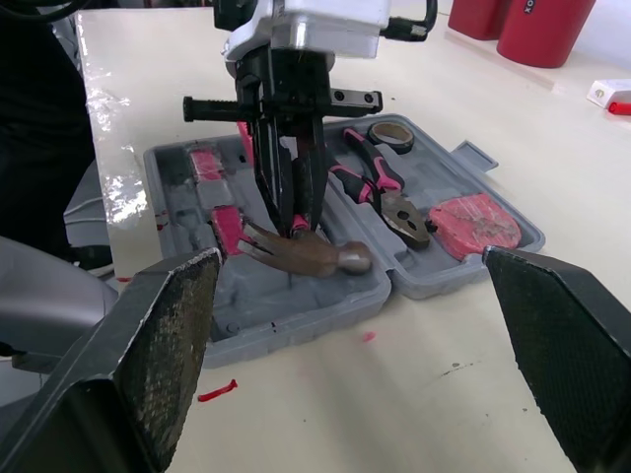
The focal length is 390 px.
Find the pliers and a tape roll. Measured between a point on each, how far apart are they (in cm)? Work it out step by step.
Pliers: pixel (382, 191), depth: about 29.1 cm
Tape roll: pixel (390, 133), depth: about 35.7 cm
Difference across the image: about 6.5 cm
Depth difference = 35.7 - 29.1 = 6.6 cm
Straight-line distance = sqrt(difference across the image^2 + depth difference^2) = sqrt(6.5^2 + 6.6^2) = 9.3 cm
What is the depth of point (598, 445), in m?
0.062
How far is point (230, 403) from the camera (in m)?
0.186
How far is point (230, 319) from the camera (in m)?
0.211
